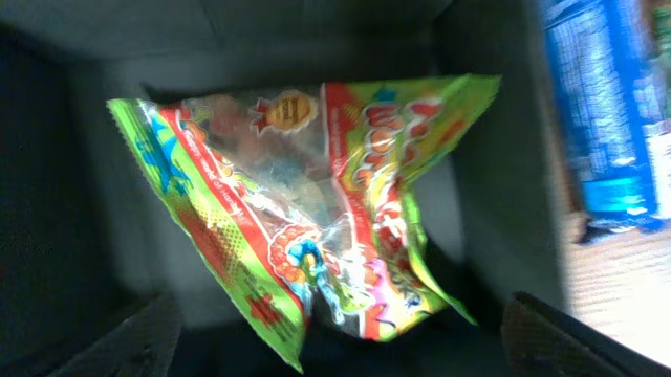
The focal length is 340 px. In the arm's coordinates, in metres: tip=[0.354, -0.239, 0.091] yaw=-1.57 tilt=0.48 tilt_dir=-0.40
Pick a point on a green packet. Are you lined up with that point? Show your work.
Green packet: pixel (314, 209)
Spot straight below the gripper: (307, 257)
Error right in the picture ≈ 0.003 m
Error up in the picture ≈ 0.023 m
Picture right, in the arm's axes = (cos(yaw), sin(yaw)) = (cos(-1.57), sin(-1.57)) = (0.001, -1.000)
Picture up, in the arm's axes = (-sin(yaw), cos(yaw)) = (1.000, 0.001)
Move = error right · picture right + error up · picture up = 0.003 · (0.001, -1.000) + 0.023 · (1.000, 0.001) = (0.023, -0.003) m
Goal = tip + move = (0.354, -0.239) + (0.023, -0.003) = (0.377, -0.242) m
Length of the move = √(0.023² + (-0.003)²) = 0.023 m
Lined up (within 0.02 m)? 0.023 ≥ 0.02, so no
